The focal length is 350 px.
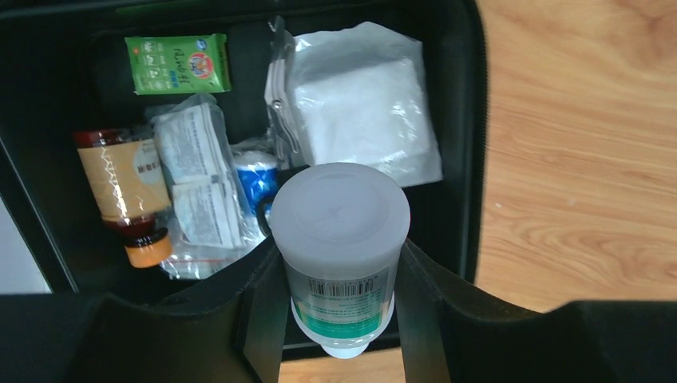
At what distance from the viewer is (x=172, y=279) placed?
0.914 ft

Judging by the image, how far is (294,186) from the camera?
0.400 feet

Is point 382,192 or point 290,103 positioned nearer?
point 382,192

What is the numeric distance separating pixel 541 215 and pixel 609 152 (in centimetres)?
7.2

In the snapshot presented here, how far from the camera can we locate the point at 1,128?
171 mm

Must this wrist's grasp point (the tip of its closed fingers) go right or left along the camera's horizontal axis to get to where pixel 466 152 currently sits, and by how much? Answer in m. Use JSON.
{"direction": "right", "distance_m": 0.067}

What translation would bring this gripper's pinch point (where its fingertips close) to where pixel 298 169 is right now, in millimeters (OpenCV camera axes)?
(-31, -36, 87)

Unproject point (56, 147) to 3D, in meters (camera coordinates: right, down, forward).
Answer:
(-0.171, -0.028, 0.202)

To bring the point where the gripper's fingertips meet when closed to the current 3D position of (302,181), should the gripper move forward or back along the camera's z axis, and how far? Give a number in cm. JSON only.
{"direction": "back", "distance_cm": 2.6}

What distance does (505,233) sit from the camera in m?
0.30

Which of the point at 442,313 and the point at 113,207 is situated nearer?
the point at 442,313

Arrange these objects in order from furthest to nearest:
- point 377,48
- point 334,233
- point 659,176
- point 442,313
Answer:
1. point 659,176
2. point 377,48
3. point 334,233
4. point 442,313

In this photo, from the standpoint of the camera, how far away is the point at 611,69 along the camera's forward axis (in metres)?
0.25

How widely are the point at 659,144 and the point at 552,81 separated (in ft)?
0.37

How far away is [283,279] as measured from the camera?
0.12 m

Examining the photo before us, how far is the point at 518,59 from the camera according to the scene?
0.811 ft

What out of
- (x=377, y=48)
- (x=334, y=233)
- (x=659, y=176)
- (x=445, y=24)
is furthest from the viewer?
(x=659, y=176)

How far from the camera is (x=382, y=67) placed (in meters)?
0.21

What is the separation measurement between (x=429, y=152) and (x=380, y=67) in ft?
0.20

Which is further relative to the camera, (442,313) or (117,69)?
(117,69)

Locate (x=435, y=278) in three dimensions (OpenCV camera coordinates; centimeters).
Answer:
(2.5, 2.2, 9.3)

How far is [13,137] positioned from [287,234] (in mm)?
173

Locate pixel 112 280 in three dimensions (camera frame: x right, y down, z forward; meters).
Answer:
(-0.162, 0.059, 0.238)

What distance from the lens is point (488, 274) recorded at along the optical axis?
1.049 feet

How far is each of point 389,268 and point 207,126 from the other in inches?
6.59

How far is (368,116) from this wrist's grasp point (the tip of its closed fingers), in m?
0.10

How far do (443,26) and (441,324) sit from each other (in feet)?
0.54
